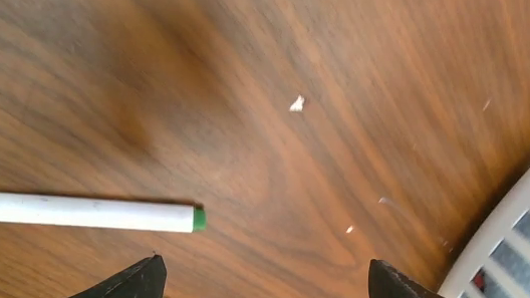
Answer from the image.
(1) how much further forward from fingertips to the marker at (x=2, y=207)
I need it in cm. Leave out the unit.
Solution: 3.1
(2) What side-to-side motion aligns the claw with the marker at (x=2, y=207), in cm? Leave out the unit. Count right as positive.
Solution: -11.5
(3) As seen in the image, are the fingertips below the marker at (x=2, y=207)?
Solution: yes
